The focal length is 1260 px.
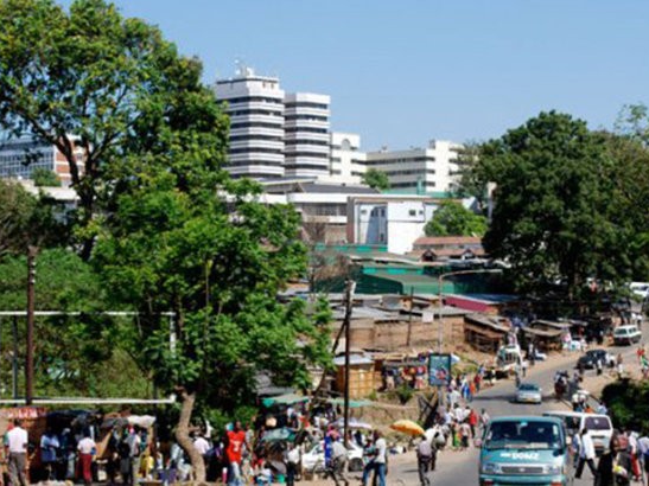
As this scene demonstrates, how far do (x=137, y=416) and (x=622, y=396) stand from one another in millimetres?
28710

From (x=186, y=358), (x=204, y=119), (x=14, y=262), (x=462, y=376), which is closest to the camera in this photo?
(x=186, y=358)

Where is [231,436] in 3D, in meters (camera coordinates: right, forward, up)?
(-2.19, 29.81, -4.59)

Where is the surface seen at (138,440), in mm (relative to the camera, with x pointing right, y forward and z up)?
(-4449, 30122, -4718)

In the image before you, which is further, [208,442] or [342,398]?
[342,398]

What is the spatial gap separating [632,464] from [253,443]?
1089 centimetres

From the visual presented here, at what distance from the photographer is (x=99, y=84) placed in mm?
49773

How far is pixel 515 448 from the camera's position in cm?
2389

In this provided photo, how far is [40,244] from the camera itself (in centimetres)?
4996

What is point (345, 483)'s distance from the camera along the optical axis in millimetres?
31011

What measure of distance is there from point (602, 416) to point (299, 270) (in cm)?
1394

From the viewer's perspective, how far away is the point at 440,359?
2136 inches

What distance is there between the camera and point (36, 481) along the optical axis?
30.7 meters

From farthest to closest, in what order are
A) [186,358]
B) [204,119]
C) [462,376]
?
[462,376] > [204,119] > [186,358]

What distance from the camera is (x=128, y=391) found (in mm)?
42243

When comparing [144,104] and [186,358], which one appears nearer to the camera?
[186,358]

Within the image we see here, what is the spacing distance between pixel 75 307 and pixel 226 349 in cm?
447

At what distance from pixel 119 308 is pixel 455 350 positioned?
49179 mm

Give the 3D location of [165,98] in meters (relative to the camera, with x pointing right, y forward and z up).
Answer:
(-6.48, 51.37, 5.87)

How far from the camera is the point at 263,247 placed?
32.4 meters

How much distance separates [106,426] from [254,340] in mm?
5145

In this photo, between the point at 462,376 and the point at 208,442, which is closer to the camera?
the point at 208,442

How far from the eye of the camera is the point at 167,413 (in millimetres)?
36373
